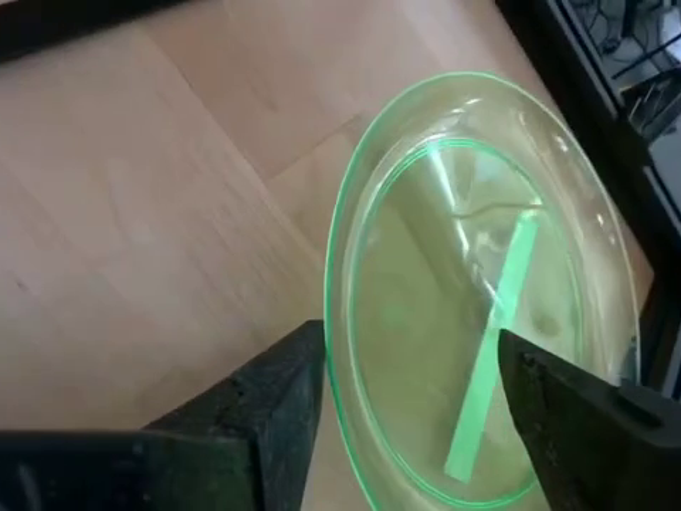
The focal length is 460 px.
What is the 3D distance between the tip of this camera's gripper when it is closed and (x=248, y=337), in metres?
0.038

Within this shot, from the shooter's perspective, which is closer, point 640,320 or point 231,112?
point 231,112

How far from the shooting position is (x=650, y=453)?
54 millimetres

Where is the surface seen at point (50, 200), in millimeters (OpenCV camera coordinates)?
(-61, -11, 99)

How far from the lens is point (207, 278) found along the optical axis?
4.43 inches

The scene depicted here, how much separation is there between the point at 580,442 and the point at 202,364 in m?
0.079

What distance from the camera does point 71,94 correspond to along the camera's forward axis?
10.6 centimetres

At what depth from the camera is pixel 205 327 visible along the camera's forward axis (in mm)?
109

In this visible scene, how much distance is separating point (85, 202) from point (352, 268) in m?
0.068

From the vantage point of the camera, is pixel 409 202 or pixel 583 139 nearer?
pixel 409 202

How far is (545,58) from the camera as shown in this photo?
0.688 feet

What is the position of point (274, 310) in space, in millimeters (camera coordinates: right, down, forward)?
(-17, 14, 120)

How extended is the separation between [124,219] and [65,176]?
1.4 cm

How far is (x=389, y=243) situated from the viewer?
14.3cm

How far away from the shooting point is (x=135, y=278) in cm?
10.4

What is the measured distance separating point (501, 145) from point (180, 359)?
0.135 m

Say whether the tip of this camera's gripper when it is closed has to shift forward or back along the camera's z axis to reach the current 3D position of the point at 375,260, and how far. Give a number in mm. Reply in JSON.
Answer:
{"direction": "forward", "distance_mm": 30}

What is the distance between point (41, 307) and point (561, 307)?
173mm

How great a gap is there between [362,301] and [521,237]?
7.9 cm

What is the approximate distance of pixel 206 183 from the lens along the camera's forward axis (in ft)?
0.386

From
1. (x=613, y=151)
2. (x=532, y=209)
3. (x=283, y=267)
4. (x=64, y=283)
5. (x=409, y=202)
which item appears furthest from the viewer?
(x=613, y=151)

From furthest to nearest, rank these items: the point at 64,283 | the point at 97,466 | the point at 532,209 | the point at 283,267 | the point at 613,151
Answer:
the point at 613,151 > the point at 532,209 > the point at 283,267 > the point at 64,283 > the point at 97,466

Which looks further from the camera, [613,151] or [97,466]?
[613,151]

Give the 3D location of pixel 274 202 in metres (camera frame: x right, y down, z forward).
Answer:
(-0.018, -0.014, 0.127)

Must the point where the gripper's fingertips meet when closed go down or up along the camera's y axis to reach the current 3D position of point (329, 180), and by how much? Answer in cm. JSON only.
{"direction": "up", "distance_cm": 4.1}

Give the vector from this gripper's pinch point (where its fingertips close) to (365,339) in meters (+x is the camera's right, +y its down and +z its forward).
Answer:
(-0.008, 0.005, 0.023)

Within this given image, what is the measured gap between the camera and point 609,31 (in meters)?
2.061
